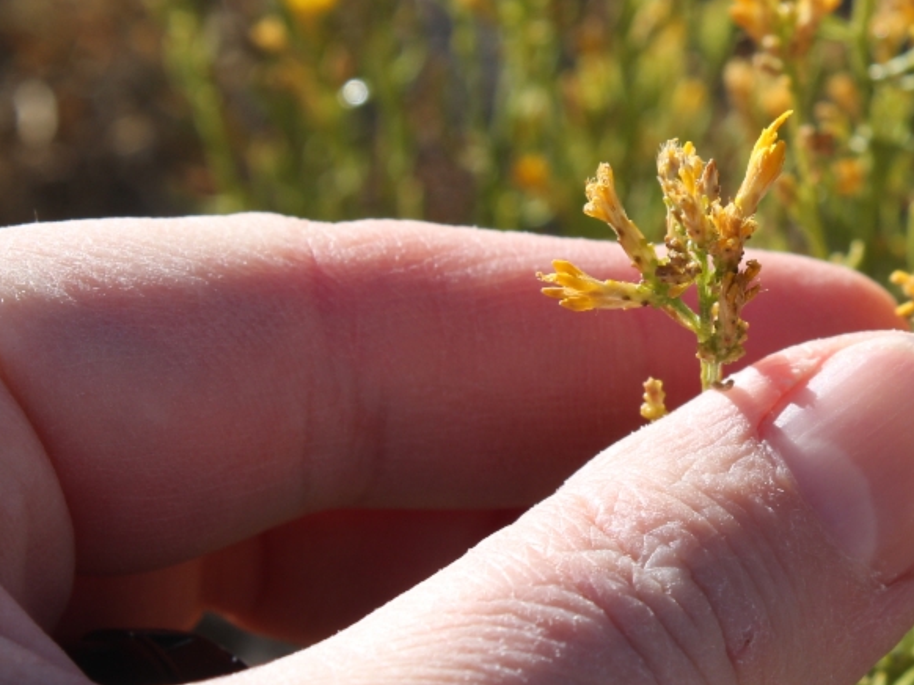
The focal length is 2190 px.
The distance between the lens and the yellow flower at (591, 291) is 13.5 cm.
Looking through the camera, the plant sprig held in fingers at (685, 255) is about 13.4 cm away.
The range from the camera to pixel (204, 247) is 17.0 cm.
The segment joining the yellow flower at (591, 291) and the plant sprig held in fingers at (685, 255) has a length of 0.6 cm.
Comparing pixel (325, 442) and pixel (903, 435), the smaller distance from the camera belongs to pixel (903, 435).
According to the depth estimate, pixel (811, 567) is 14.8 cm from the camera.
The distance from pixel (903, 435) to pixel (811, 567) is 1.1 cm.
